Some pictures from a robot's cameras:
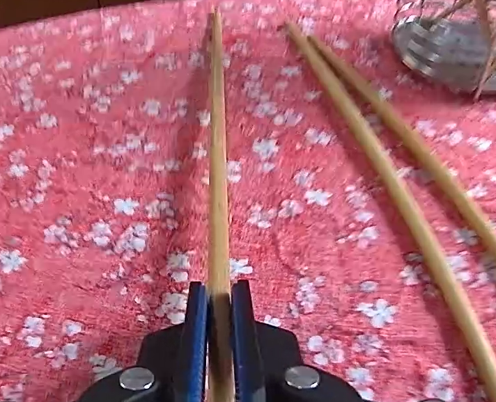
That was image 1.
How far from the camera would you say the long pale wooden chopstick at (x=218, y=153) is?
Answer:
17 centimetres
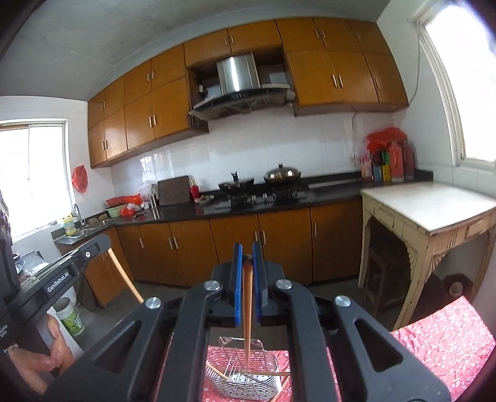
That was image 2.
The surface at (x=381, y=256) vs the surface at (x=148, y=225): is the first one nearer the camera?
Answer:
yes
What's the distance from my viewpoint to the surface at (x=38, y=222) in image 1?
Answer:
16 centimetres
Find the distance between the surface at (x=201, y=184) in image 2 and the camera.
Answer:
190 centimetres
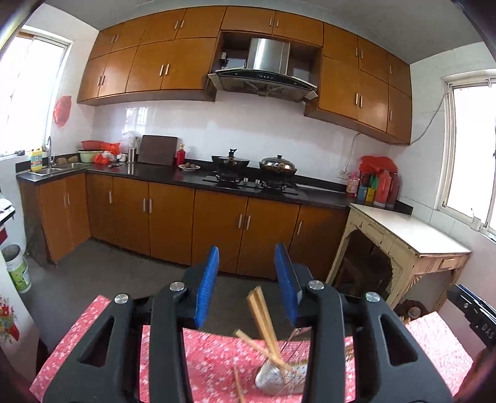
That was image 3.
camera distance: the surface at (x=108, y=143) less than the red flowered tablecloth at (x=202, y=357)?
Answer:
no
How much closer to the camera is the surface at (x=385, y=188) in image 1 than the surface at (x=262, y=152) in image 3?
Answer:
154 centimetres
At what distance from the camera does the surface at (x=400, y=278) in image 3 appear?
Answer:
61 centimetres
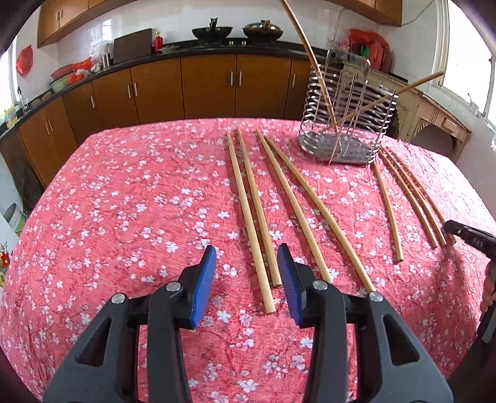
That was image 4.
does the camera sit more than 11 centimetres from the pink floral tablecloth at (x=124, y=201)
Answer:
yes
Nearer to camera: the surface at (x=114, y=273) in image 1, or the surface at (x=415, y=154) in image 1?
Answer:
the surface at (x=114, y=273) in image 1
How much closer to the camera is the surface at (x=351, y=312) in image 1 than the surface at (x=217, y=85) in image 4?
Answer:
94 centimetres
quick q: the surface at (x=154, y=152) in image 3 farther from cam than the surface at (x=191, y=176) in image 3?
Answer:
yes
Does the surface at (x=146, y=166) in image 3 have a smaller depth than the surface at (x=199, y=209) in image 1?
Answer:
no
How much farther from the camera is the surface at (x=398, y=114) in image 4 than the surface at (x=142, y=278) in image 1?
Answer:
47 centimetres
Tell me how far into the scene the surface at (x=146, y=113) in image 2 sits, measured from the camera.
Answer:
148 centimetres
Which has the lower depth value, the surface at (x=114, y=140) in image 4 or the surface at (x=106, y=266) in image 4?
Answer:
the surface at (x=106, y=266) in image 4
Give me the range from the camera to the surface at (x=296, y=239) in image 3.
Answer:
135 centimetres
